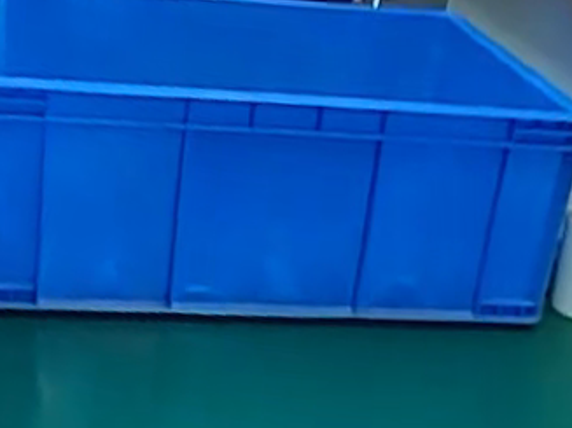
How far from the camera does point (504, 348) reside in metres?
0.900

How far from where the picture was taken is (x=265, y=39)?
42.02 inches

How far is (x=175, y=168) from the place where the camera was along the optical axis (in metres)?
0.830

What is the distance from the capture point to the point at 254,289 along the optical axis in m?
0.885

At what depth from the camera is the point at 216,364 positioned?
0.842 metres

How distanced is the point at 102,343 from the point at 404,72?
0.403 m

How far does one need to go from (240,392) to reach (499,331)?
227 millimetres

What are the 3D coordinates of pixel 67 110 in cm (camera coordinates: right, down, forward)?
(-15.4, -7.2, 78.8)

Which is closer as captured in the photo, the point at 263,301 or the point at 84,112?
the point at 84,112

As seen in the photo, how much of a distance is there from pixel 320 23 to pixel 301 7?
0.027 m

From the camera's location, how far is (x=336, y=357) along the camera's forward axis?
87.3 centimetres

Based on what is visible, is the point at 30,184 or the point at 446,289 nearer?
the point at 30,184

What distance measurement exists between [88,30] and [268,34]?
197 millimetres

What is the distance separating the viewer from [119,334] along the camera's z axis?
2.802ft

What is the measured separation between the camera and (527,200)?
2.900 ft

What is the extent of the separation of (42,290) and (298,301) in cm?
19.7

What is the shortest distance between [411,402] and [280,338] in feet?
0.387

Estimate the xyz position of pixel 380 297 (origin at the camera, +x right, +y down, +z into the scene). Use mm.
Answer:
(74, 66, 906)

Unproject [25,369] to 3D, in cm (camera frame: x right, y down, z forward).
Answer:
(-18.7, 11.1, 81.2)

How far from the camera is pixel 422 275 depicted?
2.960 ft
